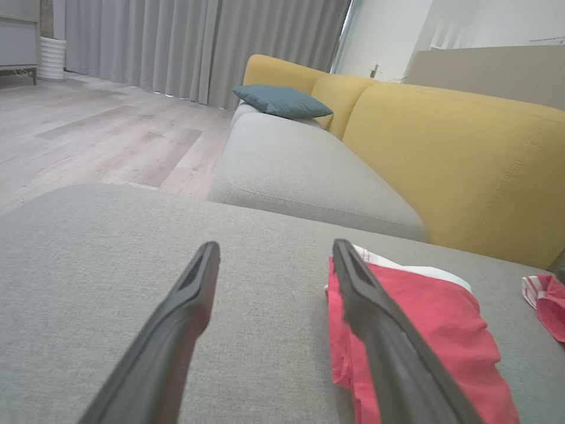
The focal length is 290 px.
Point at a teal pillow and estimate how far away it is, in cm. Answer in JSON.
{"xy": [283, 102], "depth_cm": 162.6}
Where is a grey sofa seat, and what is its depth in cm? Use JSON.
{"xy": [291, 172], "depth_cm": 72.8}
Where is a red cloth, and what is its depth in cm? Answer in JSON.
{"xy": [437, 304], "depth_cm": 23.8}
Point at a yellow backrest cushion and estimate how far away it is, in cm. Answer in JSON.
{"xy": [498, 164], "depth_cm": 62.6}
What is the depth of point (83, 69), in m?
3.246
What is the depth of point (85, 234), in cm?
31.9
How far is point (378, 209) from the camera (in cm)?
71.1
